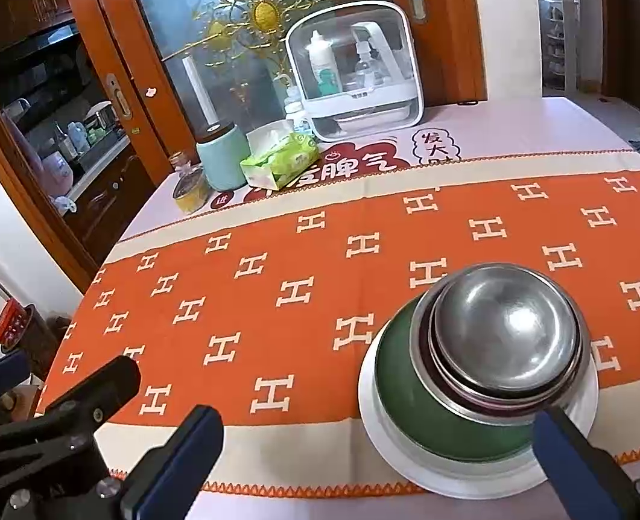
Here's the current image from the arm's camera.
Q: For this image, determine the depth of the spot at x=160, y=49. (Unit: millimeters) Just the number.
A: 813
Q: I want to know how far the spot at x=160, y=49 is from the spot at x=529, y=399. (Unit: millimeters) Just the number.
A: 1075
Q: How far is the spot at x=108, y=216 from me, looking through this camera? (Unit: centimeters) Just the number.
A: 162.9
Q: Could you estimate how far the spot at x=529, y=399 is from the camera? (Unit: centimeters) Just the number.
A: 20.8
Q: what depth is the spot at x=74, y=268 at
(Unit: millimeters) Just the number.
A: 1332
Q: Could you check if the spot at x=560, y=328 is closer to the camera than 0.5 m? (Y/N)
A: Y.
